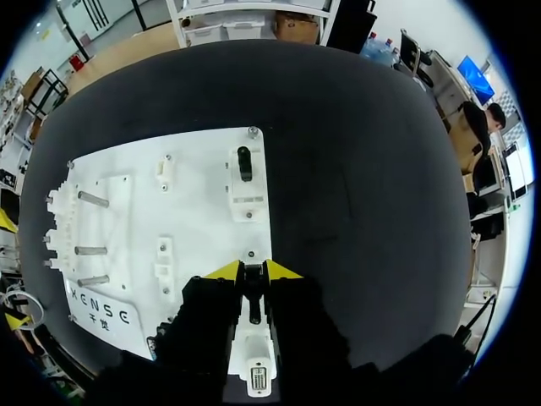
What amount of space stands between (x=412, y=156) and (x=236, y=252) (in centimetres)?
25.7

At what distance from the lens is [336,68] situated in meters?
0.213

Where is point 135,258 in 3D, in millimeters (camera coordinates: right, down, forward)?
(-119, 58, 134)

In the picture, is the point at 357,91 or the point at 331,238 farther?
the point at 357,91

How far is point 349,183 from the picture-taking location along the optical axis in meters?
0.163

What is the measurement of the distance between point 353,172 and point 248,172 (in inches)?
4.50

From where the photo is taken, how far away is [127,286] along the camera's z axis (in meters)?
0.123

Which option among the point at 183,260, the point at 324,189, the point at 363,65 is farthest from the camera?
the point at 363,65

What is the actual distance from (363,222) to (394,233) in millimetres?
46

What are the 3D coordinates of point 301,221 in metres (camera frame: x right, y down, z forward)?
(0.036, 0.021, 0.153)

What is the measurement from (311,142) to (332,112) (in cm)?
5.8

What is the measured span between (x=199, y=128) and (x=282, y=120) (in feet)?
0.295

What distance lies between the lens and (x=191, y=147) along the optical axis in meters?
0.163

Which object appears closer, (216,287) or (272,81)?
(216,287)

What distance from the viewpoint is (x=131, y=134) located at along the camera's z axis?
17.1 centimetres

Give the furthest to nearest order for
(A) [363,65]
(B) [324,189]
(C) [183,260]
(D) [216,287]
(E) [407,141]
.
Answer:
(A) [363,65] → (E) [407,141] → (B) [324,189] → (C) [183,260] → (D) [216,287]

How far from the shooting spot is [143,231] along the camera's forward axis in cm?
14.1

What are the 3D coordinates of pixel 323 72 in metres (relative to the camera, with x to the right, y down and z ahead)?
(0.094, -0.187, 0.207)

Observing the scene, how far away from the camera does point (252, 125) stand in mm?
176

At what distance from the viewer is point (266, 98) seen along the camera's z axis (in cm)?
18.6

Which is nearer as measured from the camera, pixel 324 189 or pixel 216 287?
pixel 216 287

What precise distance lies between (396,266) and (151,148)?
295 millimetres

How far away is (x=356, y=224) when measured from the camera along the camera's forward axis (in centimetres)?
15.4
